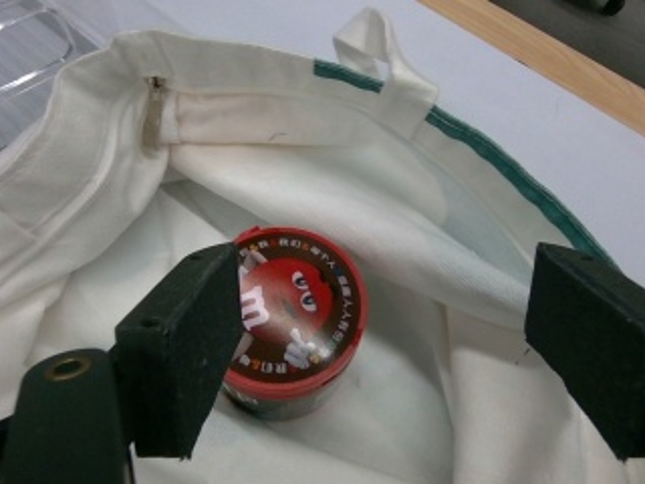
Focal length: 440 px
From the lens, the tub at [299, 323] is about 15.6 cm away.
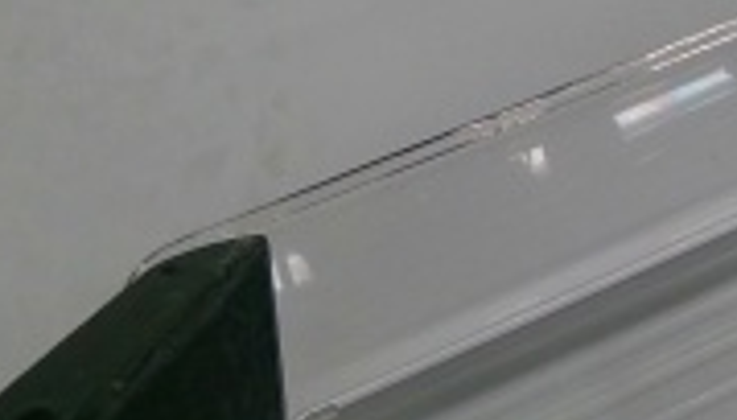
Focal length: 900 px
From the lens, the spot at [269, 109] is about 28.2 cm away.
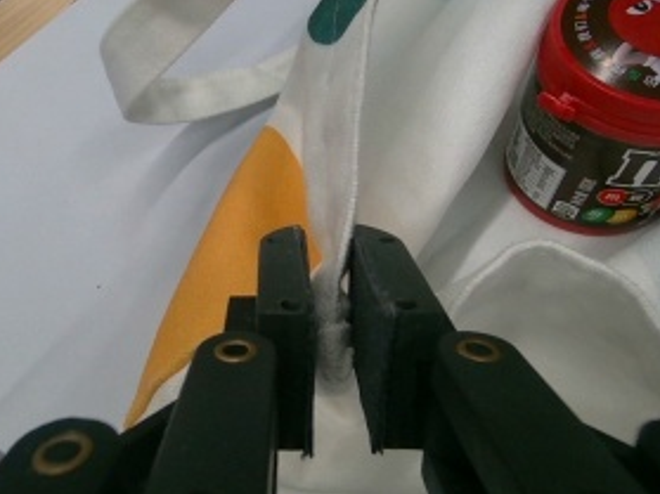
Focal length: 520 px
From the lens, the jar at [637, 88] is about 15.2 cm away.
